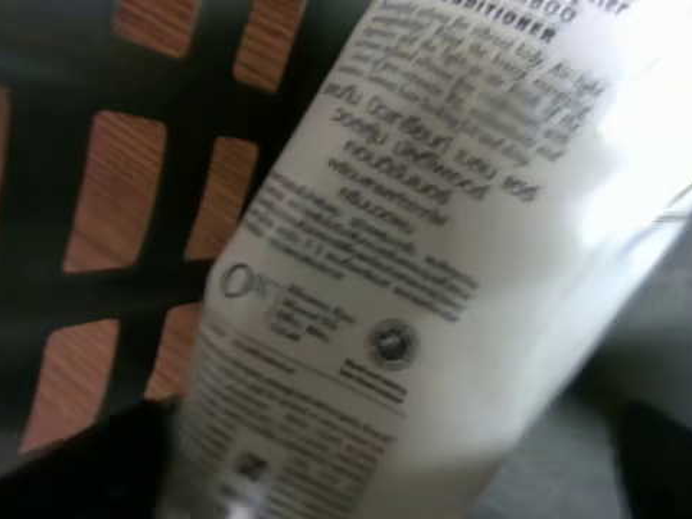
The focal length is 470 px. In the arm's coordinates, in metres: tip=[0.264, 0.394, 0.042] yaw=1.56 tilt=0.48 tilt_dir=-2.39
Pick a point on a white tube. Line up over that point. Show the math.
White tube: pixel (417, 294)
Where the gripper would land: (384, 427)
Gap right in the image ≈ 0.012 m
Gap up in the image ≈ 0.031 m
Image right, in the arm's axes = (cos(yaw), sin(yaw)) = (cos(1.56), sin(1.56)) = (0.011, 1.000)
Image up, in the arm's axes = (-sin(yaw), cos(yaw)) = (-1.000, 0.011)
Move = gap right × image right + gap up × image up = 0.012 × (0.011, 1.000) + 0.031 × (-1.000, 0.011) = (-0.031, 0.012) m
Goal = tip + move = (0.264, 0.394) + (-0.031, 0.012) = (0.233, 0.406) m
Distance to move = √((-0.031)² + 0.012²) = 0.033 m
Lined up already (within 0.02 m)? 0.033 ≥ 0.02, so no
